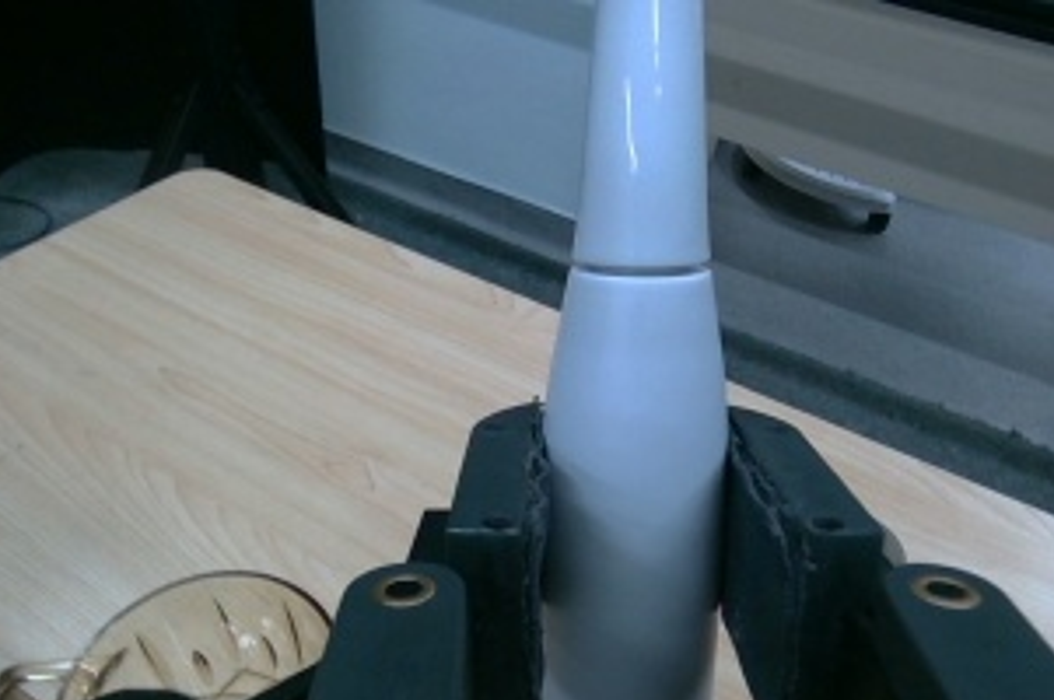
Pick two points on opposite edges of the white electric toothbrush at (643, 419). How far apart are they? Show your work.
Actual size ≈ 2.2 cm
Edges: (548, 419), (726, 420)
Size in the image = √((726 - 548)² + (420 - 419)²) = 178 px
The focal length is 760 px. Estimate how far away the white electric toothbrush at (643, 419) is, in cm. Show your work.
Depth = focal length · actual size / size in the image = 760 · 2.2 / 178 = 9.4 cm
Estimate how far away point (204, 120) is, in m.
1.416
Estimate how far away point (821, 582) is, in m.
0.073
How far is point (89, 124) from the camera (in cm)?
150.6
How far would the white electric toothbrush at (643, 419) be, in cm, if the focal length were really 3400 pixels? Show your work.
Depth = focal length · actual size / size in the image = 3400 · 2.2 / 178 = 42.0 cm
